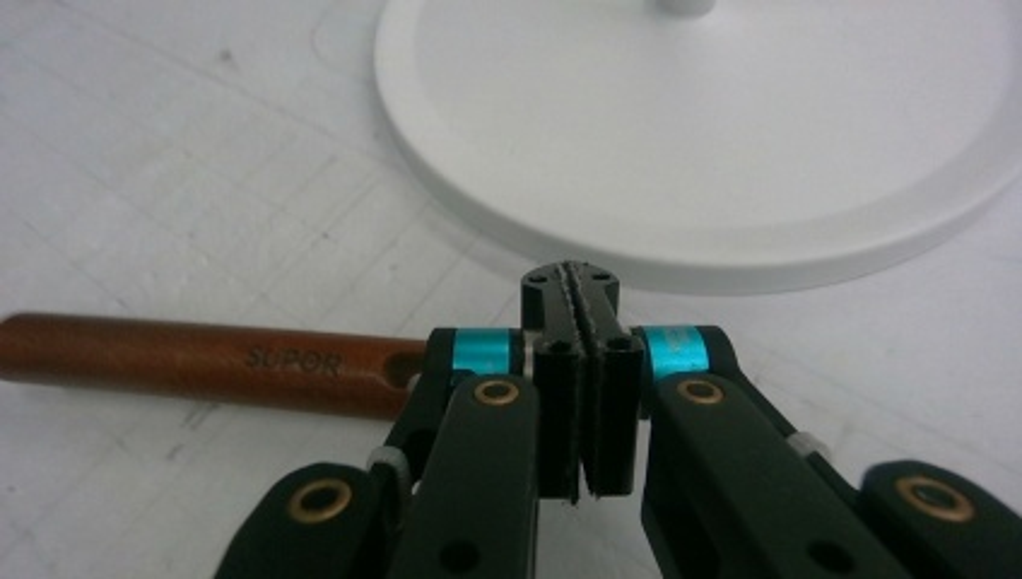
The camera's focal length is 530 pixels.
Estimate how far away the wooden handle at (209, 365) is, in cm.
11.6
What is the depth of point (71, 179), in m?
0.17
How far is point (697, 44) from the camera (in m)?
0.16
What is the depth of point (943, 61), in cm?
14.7
